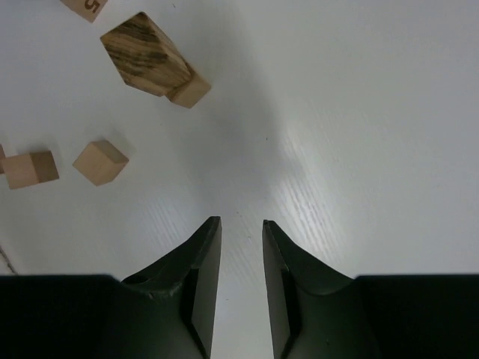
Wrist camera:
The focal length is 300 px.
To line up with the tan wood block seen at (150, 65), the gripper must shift left.
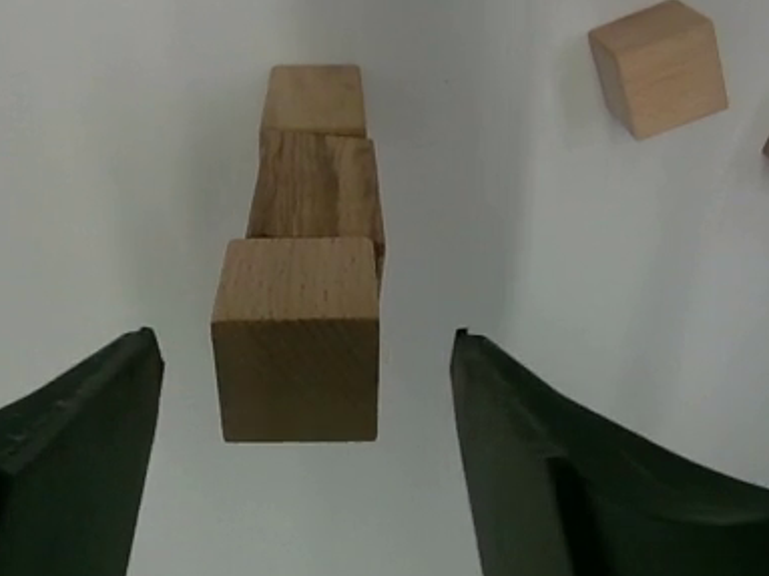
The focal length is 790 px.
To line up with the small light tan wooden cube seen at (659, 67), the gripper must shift right.
